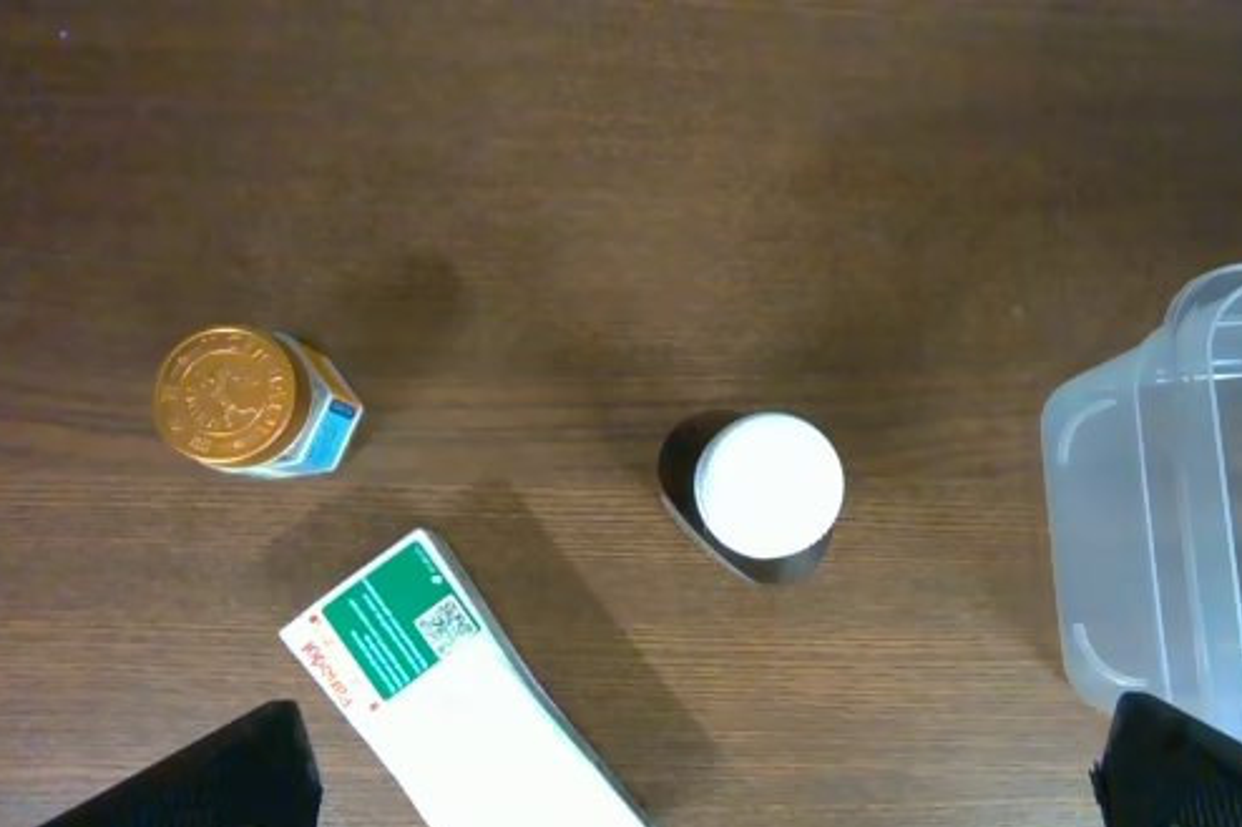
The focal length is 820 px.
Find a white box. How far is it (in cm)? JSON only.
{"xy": [476, 732], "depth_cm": 23.5}
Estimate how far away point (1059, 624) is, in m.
0.278
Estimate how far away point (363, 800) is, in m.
0.259
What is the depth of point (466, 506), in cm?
27.2
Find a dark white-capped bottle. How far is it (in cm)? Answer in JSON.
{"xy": [765, 491], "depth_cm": 16.4}
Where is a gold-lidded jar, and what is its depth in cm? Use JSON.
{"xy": [240, 398], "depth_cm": 22.1}
